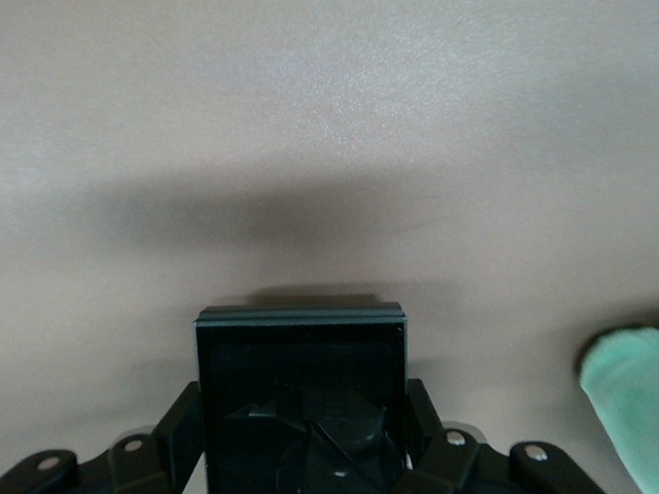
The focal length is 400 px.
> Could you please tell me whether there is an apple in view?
No, there is no apple in view.
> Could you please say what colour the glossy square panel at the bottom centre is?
Black
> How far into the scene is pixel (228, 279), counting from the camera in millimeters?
152
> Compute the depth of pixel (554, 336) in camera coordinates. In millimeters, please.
158
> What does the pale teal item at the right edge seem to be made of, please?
Soft, fuzzy fabric
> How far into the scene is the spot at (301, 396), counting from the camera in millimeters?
131
